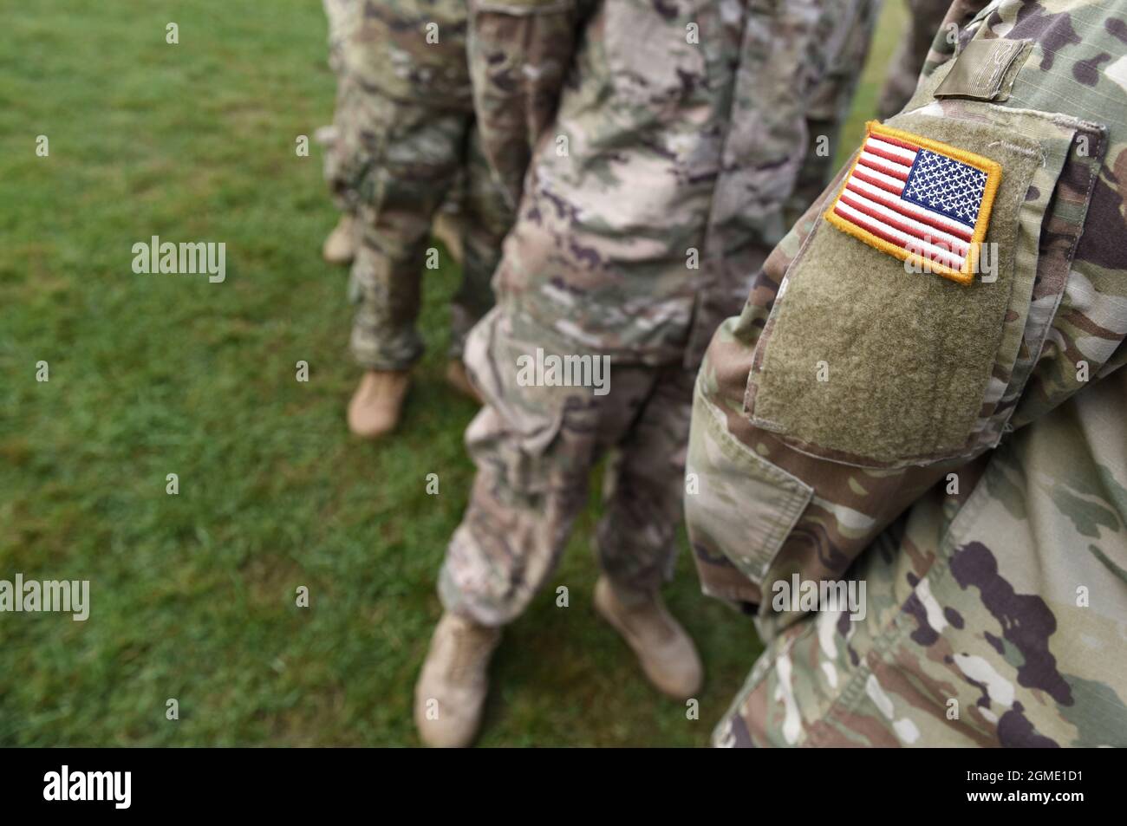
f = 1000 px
What is the depth value of the yellow patch border (centimetres)?
The camera is 52.0 cm from the yellow patch border.
Quick one: the shoulder pocket at pixel (911,311) nearer the lens than the spot at (867,665)? Write 1 for yes and 0 for no.
1
Looking at this photo, what's the depth of the spot at (955,390) (centimetres)?
About 53.3 cm.
Please determine how far apart the shoulder pocket at pixel (911,311) and the yellow patch border at pixel (904,254) are. Report lengths in centimetres.
That's roughly 3.0 cm.
So how far away from us is the spot at (955,208) in this picture (centimetres)?
Somewhere near 51.5 cm.
How far would I have to move to get from the spot at (955,390) to the spot at (915,426) in a straight line (centimetres)?
About 3.0 cm, straight-line.
How much distance separates the camera from the spot at (915,426) (centimetres)?
The spot at (915,426) sits about 55.0 cm away.
